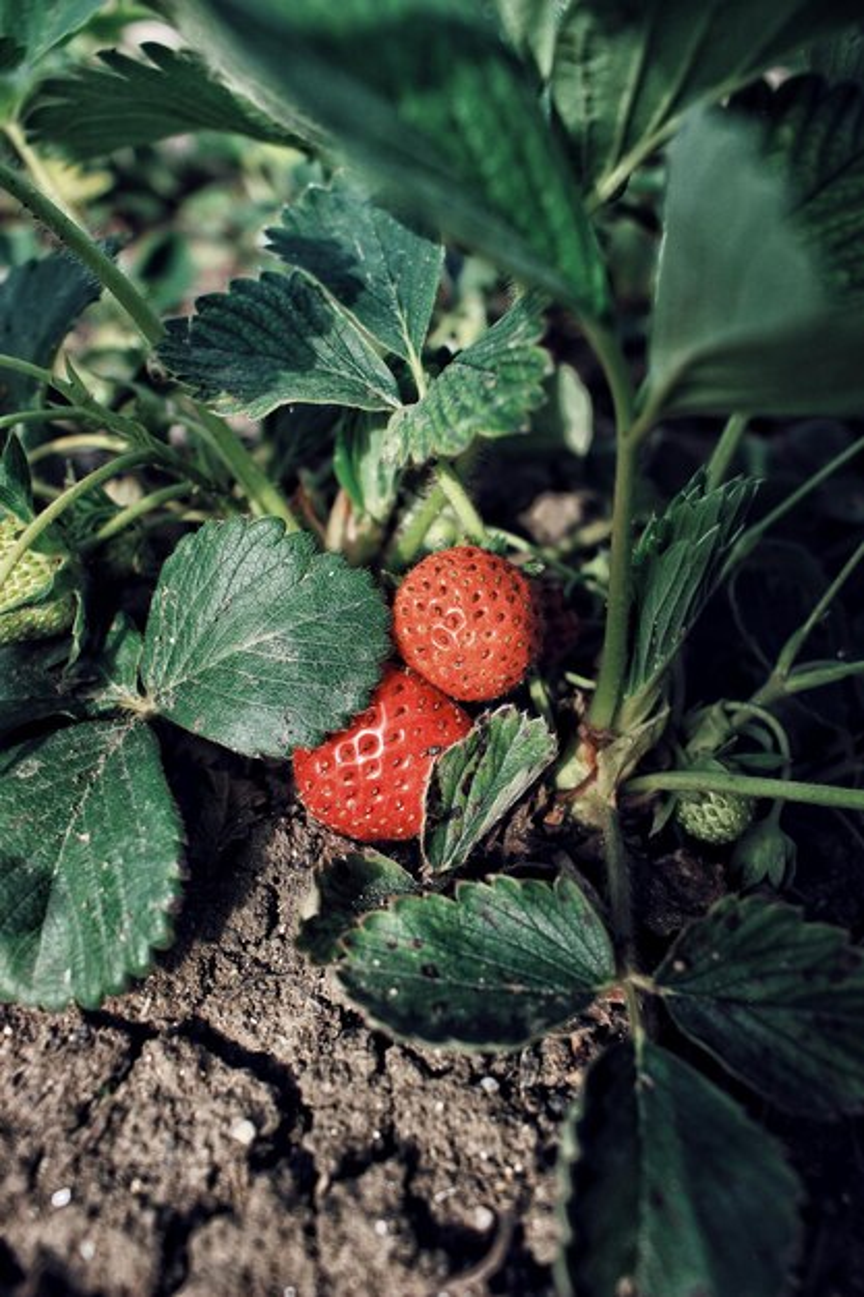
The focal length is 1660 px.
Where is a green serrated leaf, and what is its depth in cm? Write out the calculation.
Location: (479, 962)
Edges: (340, 978), (610, 947)
Size in the image = √((610 - 340)² + (978 - 947)²) = 272 px
Real size ≈ 4.1 cm
Distance from the camera = focal length · real size / size in the image = 1660 · 4.1 / 272 = 25.0 cm
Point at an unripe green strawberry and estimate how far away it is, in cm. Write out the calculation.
Location: (713, 817)
Edges: (676, 815), (751, 817)
Size in the image = √((751 - 676)² + (817 - 815)²) = 75 px
Real size ≈ 1.2 cm
Distance from the camera = focal length · real size / size in the image = 1660 · 1.2 / 75 = 26.6 cm
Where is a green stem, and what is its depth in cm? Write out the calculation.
Location: (620, 529)
Edges: (608, 728), (616, 338)
Size in the image = √((616 - 608)² + (728 - 338)²) = 390 px
Real size ≈ 5.9 cm
Distance from the camera = focal length · real size / size in the image = 1660 · 5.9 / 390 = 25.1 cm
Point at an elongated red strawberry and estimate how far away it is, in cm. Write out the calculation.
Location: (380, 761)
Edges: (328, 825), (440, 690)
Size in the image = √((440 - 328)² + (825 - 690)²) = 175 px
Real size ≈ 2.9 cm
Distance from the camera = focal length · real size / size in the image = 1660 · 2.9 / 175 = 27.5 cm
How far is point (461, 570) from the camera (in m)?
0.273
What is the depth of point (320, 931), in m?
0.258
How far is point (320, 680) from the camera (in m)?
0.265
